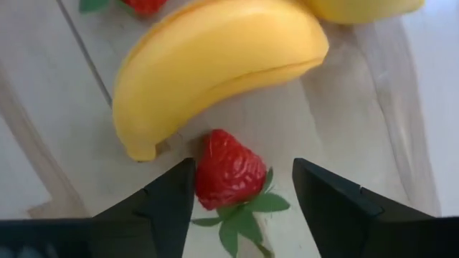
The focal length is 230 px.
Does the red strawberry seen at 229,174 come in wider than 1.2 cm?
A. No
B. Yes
B
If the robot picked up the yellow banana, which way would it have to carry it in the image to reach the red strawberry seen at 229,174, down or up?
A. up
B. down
B
